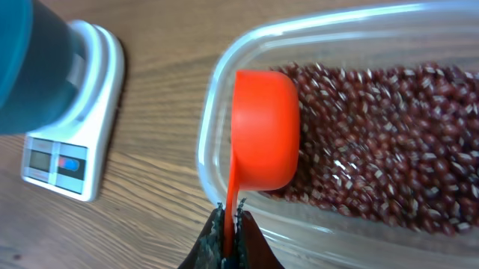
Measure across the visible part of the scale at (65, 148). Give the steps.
Real size ≈ 21.3 cm
Edge pixels: (55, 191), (92, 24)
Apparent size = √((92 − 55)² + (191 − 24)²) = 171 px
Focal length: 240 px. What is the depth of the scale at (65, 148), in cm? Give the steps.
Distance from the camera = focal length × real size / apparent size = 240 × 21.3 / 171 = 29.9 cm
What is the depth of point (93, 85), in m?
0.275
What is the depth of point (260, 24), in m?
0.234
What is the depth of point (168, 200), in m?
0.239
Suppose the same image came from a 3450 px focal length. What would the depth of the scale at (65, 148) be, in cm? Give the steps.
Distance from the camera = focal length × real size / apparent size = 3450 × 21.3 / 171 = 429.7 cm
